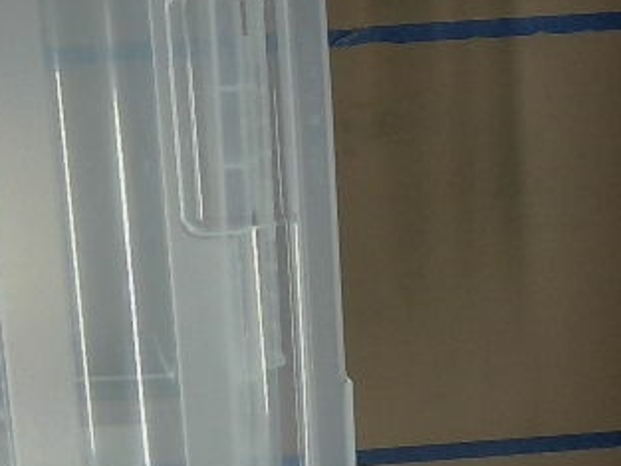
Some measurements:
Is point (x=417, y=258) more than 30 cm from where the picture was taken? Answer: Yes.
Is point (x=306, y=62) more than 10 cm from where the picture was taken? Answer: Yes.
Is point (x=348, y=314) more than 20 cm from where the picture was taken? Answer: Yes.
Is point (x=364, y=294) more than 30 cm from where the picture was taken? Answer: Yes.
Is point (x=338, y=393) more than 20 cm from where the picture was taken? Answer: Yes.
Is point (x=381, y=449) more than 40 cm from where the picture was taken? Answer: Yes.
